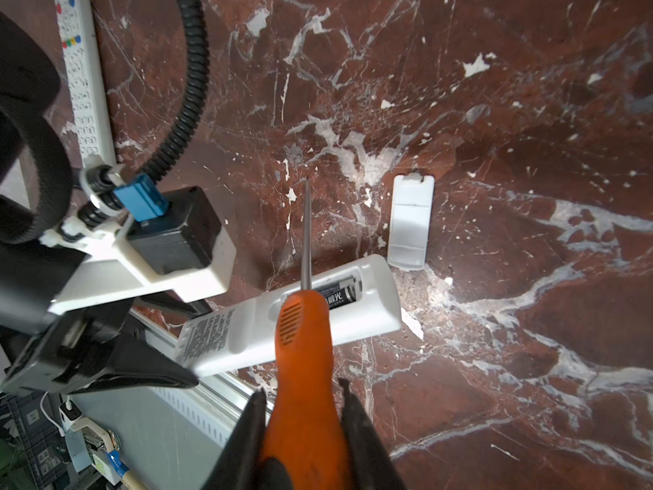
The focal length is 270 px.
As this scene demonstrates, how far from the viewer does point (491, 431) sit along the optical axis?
0.689 ft

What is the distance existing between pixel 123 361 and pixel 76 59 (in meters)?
0.335

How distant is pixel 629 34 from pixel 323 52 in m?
0.153

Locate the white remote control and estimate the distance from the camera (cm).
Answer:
(258,331), 18.6 cm

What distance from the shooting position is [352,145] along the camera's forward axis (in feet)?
0.658

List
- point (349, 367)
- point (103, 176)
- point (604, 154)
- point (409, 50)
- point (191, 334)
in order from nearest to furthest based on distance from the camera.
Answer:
point (103, 176), point (604, 154), point (409, 50), point (191, 334), point (349, 367)

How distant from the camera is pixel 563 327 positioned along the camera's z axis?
0.177 m

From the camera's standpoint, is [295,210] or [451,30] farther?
[295,210]

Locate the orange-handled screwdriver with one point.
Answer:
[303, 339]

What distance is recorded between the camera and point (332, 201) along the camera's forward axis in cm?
21.7

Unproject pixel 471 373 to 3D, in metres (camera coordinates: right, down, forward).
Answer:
(0.101, 0.086, 0.206)

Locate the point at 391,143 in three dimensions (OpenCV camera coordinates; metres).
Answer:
(0.042, -0.063, 0.190)

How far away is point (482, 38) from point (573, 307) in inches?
5.88

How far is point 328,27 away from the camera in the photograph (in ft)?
0.615

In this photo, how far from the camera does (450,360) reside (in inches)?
8.25

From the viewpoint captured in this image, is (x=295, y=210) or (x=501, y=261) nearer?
(x=501, y=261)

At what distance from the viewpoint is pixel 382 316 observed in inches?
6.17

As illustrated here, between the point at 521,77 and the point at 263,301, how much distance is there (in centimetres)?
19.8

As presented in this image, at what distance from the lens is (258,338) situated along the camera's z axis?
182mm
